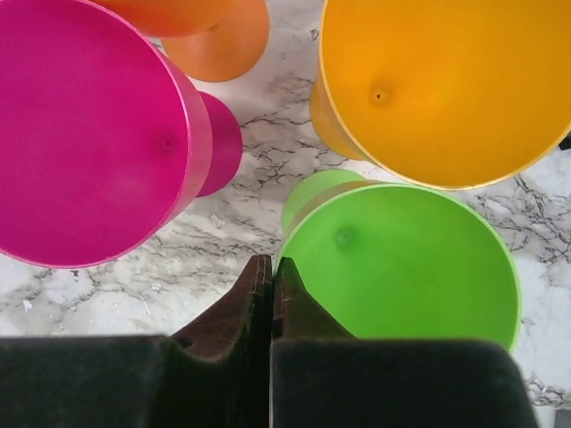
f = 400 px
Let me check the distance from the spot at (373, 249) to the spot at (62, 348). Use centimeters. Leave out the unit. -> 17.0
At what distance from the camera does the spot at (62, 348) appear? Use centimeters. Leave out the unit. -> 3.3
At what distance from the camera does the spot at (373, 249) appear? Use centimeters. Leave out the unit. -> 19.2
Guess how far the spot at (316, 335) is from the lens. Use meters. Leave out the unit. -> 0.077
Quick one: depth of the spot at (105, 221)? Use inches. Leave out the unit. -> 6.6
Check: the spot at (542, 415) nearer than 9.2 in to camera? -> No.
